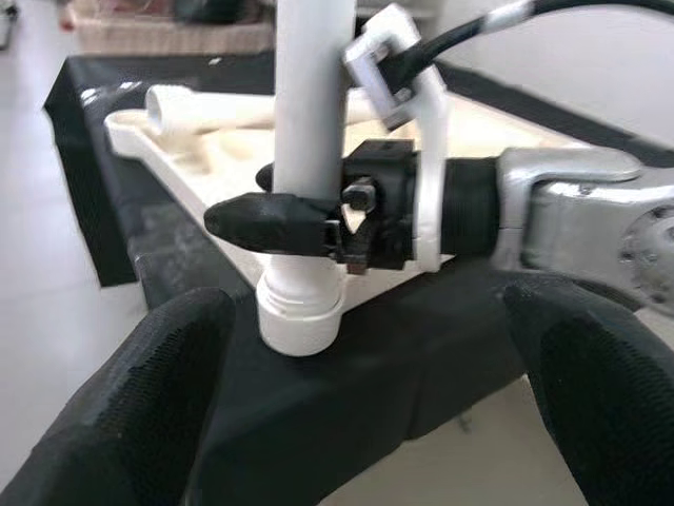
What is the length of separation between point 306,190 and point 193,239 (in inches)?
7.09

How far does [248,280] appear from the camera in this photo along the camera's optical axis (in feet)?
1.032

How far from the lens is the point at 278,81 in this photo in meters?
0.192

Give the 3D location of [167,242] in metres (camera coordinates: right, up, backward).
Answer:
(-0.138, 0.008, -0.344)

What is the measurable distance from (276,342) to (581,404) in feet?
0.664

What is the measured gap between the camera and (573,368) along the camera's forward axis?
75 millimetres

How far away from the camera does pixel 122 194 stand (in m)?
0.399

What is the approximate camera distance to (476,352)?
326 millimetres

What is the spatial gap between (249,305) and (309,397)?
0.250ft

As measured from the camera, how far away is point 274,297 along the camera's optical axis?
242 mm

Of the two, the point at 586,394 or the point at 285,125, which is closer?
the point at 586,394

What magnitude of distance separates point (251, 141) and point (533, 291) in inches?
15.99

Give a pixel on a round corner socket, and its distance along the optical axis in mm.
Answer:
(300, 317), 242 mm

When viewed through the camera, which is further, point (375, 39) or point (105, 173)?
point (105, 173)

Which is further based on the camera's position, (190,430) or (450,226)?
(450,226)

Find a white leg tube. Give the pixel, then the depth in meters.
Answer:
(309,117), 0.190 meters

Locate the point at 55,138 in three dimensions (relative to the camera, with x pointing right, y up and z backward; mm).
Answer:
(-525, 212, -788)

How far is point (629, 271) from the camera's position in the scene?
174 millimetres

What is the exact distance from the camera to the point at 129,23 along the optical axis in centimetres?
84.4
